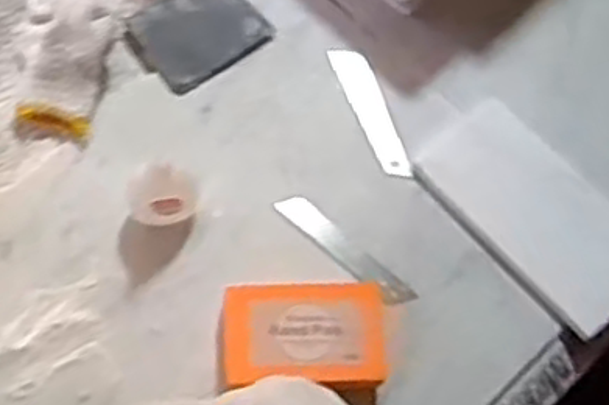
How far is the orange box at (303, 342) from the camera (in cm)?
54.9
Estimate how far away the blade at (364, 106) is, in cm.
62.3
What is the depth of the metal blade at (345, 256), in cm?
58.8
